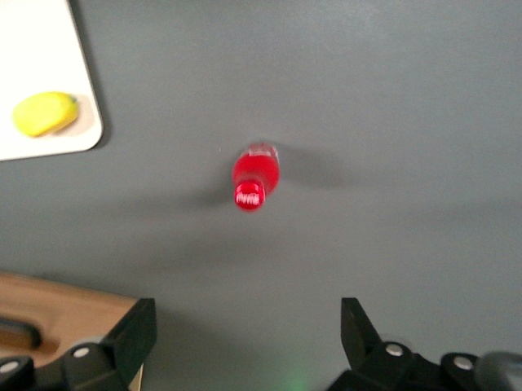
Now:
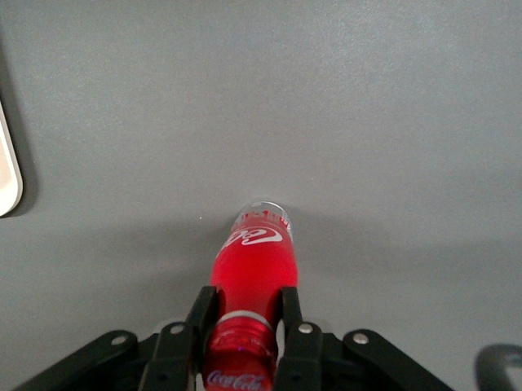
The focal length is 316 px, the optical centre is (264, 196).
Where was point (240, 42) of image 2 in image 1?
[245, 32]
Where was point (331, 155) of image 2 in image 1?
[304, 109]
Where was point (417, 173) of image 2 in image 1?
[360, 121]
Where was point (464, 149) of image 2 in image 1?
[391, 106]
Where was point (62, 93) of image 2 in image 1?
[127, 65]
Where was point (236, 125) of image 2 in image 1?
[243, 88]
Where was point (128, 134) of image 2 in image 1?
[171, 93]
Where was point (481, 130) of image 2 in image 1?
[402, 93]
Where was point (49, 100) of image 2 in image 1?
[118, 70]
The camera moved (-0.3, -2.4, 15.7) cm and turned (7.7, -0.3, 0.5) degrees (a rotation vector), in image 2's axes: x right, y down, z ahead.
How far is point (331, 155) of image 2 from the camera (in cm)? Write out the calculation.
Match in image 1: (304, 109)
Lens distortion: small
Corrected for the turn = (304, 109) rotated by (-7.7, 0.3, -0.5) degrees = (304, 153)
Parallax in x = 304 - 331 = -27 px
Pixels from centre = 304 - 264 = 40 px
Depth = (focal length * move right - pixels from centre * move ahead) / parallax = (316 * (-0.3) - 40 * 15.7) / (-27) = (-94.8 - 628) / (-27) = -722.8 / (-27) = 26.8 cm
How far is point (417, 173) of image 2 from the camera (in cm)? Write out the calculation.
Match in image 1: (360, 121)
Lens distortion: small
Corrected for the turn = (360, 121) rotated by (-7.7, 0.3, -0.5) degrees = (359, 164)
Parallax in x = 359 - 417 = -58 px
Pixels from centre = 359 - 264 = 95 px
Depth = (focal length * move right - pixels from centre * move ahead) / parallax = (316 * (-0.3) - 95 * 15.7) / (-58) = (-94.8 - 1491.5) / (-58) = -1586.3 / (-58) = 27.3 cm
